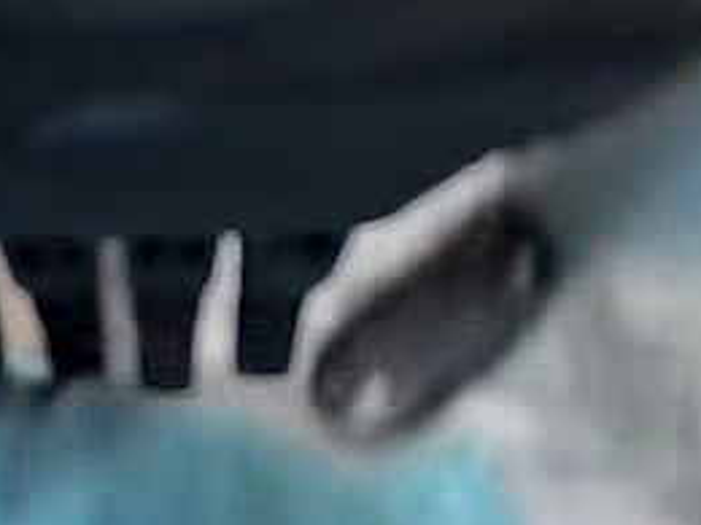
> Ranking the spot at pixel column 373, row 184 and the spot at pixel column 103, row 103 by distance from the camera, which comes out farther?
the spot at pixel column 373, row 184
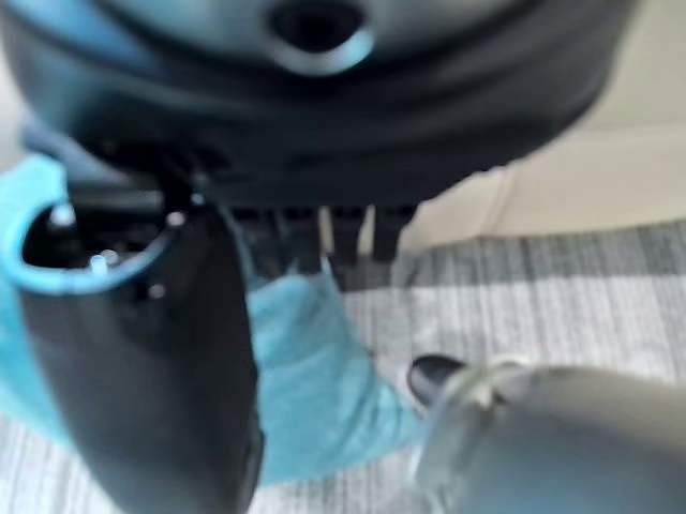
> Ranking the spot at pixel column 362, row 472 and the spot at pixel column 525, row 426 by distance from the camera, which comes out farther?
the spot at pixel column 362, row 472
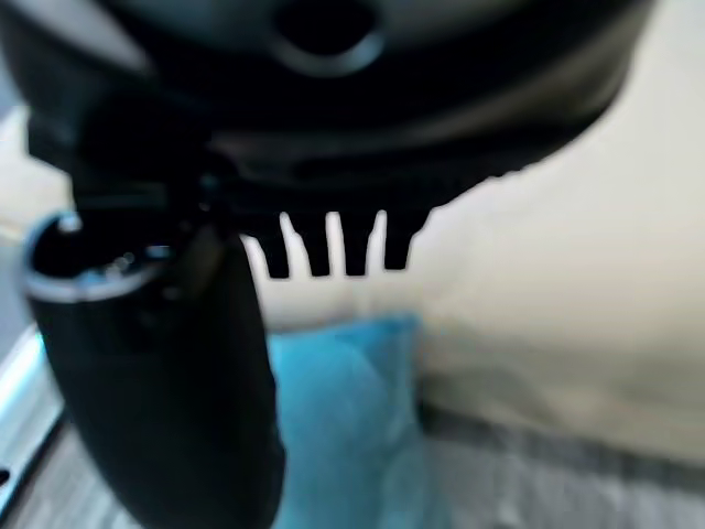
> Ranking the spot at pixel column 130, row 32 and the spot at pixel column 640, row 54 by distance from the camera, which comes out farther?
the spot at pixel column 640, row 54
